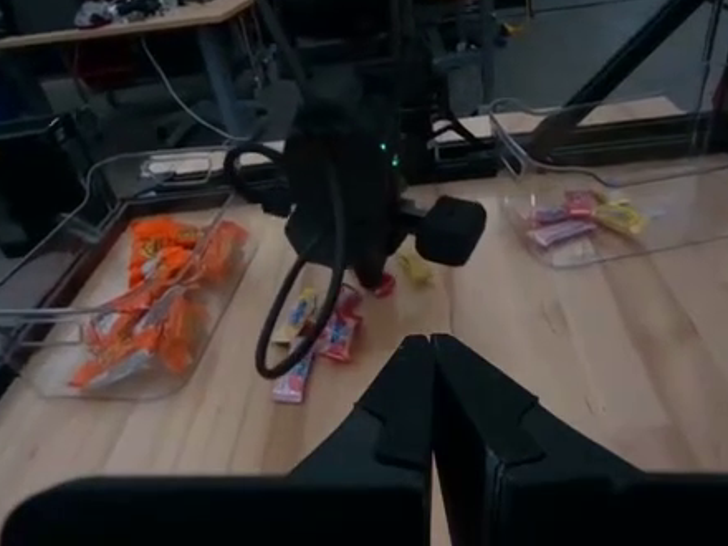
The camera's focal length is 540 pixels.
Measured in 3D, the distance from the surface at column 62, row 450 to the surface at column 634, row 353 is 43.3cm.
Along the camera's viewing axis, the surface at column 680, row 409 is 35.0cm out.
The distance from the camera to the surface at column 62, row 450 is 40.2cm.
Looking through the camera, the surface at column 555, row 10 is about 365.3cm away.
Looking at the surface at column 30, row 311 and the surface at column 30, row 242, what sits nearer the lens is the surface at column 30, row 311.
